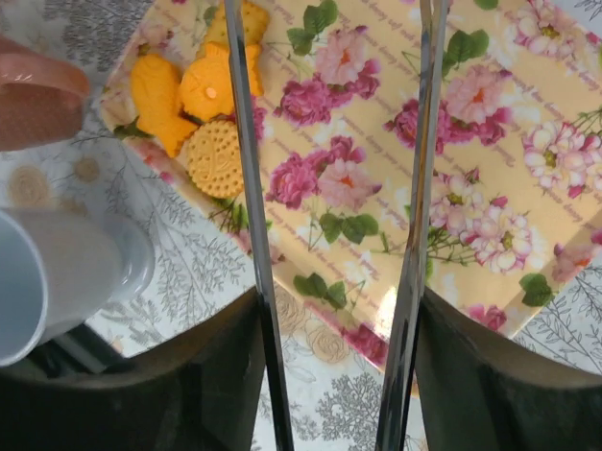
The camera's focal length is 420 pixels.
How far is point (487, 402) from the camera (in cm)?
6.6
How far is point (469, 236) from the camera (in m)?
0.244
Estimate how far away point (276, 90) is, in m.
0.256
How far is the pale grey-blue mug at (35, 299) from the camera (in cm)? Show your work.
True span ≈ 7.6 cm
Endpoints: (30, 351), (44, 210)
Span in the image = √((44 − 30)² + (351 − 210)²) = 142 px
Depth = focal length × true span / span in the image = 420 × 7.6 / 142 = 22.5 cm
